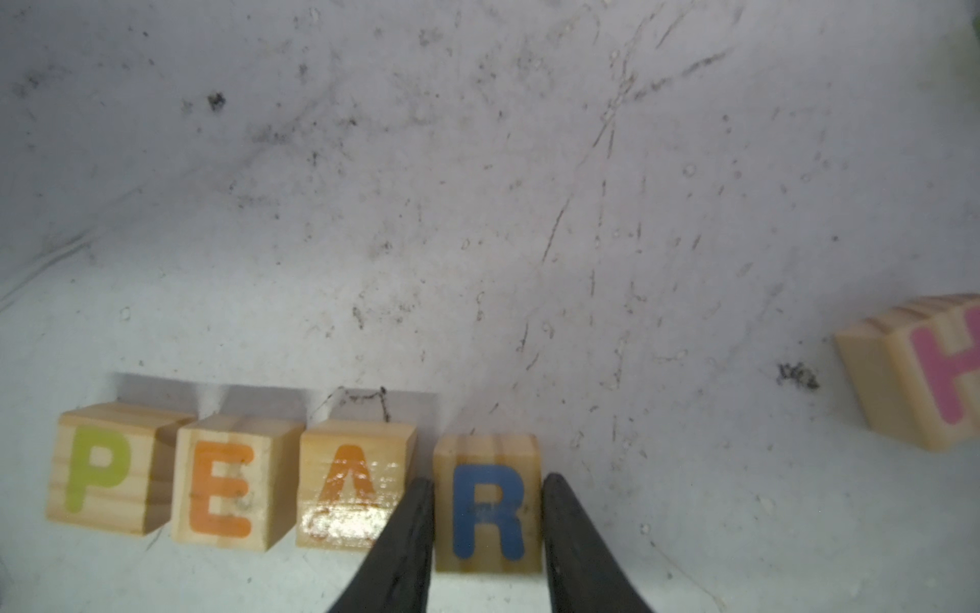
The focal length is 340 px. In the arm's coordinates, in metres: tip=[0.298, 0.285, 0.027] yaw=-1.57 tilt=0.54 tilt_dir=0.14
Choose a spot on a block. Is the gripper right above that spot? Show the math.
Block: at (352, 488)
Spot straight below the gripper: (486, 496)
Error right in the picture ≈ -0.037 m
Error up in the picture ≈ 0.002 m
Picture right, in the arm's axes = (cos(yaw), sin(yaw)) = (cos(-1.57), sin(-1.57)) = (0.001, -1.000)
Picture up, in the arm's axes = (-sin(yaw), cos(yaw)) = (1.000, 0.001)
Move = error right * picture right + error up * picture up = -0.037 * (0.001, -1.000) + 0.002 * (1.000, 0.001) = (0.002, 0.037) m
New position = tip + move = (0.298, 0.285) + (0.002, 0.037) = (0.300, 0.322) m
Distance to move = sqrt(0.002^2 + 0.037^2) = 0.037 m
Lined up (within 0.02 m)? 0.037 >= 0.02, so no
